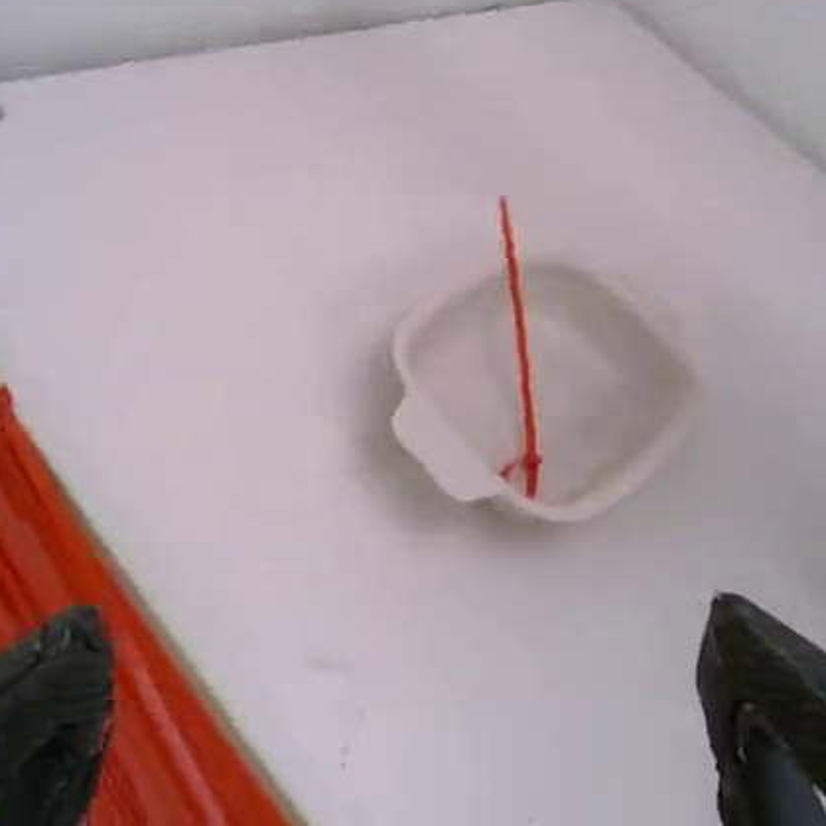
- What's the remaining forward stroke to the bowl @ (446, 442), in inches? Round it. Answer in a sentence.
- The approach-axis offset between the TCP and the bowl @ (446, 442) is 9 in.
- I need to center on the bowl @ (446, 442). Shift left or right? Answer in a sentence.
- The lateral correction needed for the bowl @ (446, 442) is to the right.
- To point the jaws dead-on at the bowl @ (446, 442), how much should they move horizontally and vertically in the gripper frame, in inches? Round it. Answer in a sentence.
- To line the gripper up with the bowl @ (446, 442) in its own frame, it should move 1 in to the right and 5 in down.
